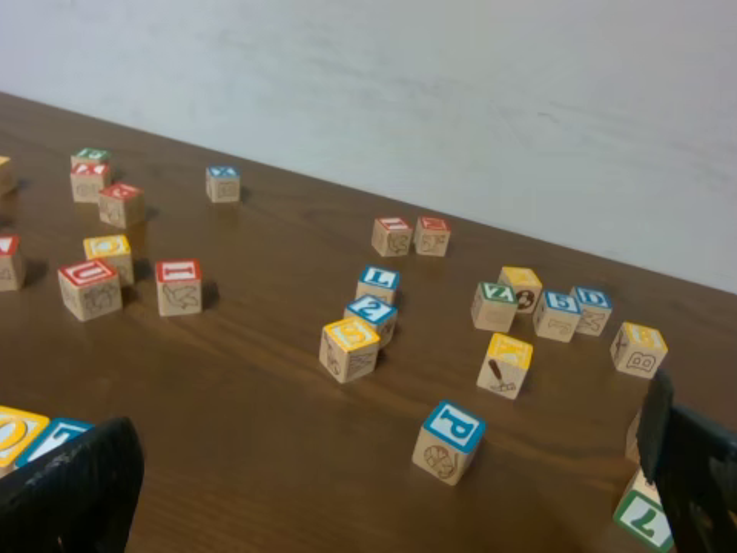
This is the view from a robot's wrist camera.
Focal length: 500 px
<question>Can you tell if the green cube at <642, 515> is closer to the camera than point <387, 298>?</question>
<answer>yes</answer>
